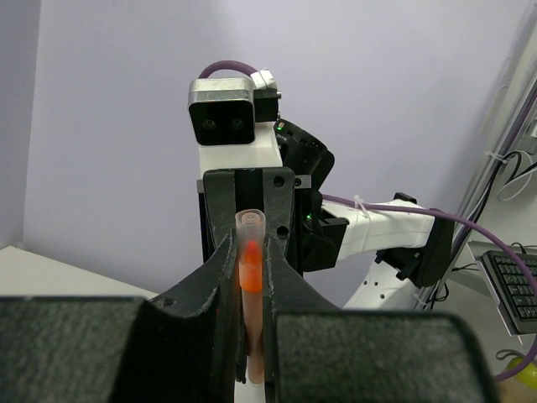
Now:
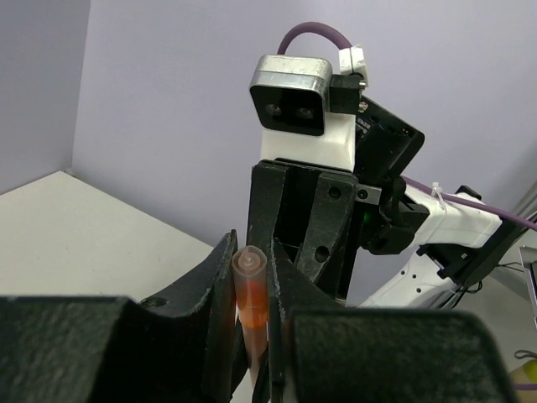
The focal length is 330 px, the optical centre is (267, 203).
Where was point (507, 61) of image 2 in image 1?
[415, 83]
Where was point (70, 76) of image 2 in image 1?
[17, 148]
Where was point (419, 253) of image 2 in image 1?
[377, 261]
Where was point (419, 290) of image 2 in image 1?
[382, 295]
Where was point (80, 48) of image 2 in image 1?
[26, 121]
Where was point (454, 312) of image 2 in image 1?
on the gripper
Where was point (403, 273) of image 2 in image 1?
[365, 283]
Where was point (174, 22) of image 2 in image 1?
[116, 86]
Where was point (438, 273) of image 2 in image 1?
[397, 276]
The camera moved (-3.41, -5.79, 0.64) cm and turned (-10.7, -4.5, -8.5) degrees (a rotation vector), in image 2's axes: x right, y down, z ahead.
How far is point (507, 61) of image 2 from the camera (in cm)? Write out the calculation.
Match in image 1: (415, 83)
Lens distortion: small
Without the rotation = (415, 83) rotated by (10.7, 4.5, 8.5) degrees = (486, 30)
Shift in y = 30 - 61 = -31 px
Pixels from centre = 30 - 203 = -173 px
Depth = (focal length × move down - pixels from centre × move ahead) / shift = (330 × (-5.79) - (-173) × 0.64) / (-31) = (-1910.7 - (-110.72)) / (-31) = -1799.98 / (-31) = 58.1 cm
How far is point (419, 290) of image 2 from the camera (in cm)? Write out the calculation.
Match in image 1: (382, 295)
Lens distortion: small
Without the rotation = (382, 295) rotated by (10.7, 4.5, 8.5) degrees = (396, 251)
Shift in y = 251 - 290 = -39 px
Pixels from centre = 251 - 203 = 48 px
Depth = (focal length × move down - pixels from centre × move ahead) / shift = (330 × (-5.79) - 48 × 0.64) / (-39) = (-1910.7 - 30.72) / (-39) = -1941.42 / (-39) = 49.8 cm
